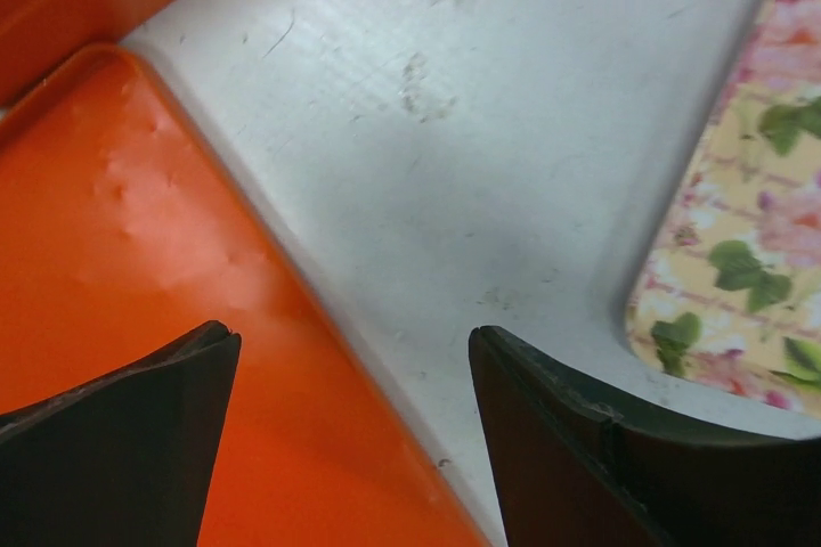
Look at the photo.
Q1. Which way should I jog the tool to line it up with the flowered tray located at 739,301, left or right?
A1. Right!

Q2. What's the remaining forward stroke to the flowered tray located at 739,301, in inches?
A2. About 1.4 in, forward only.

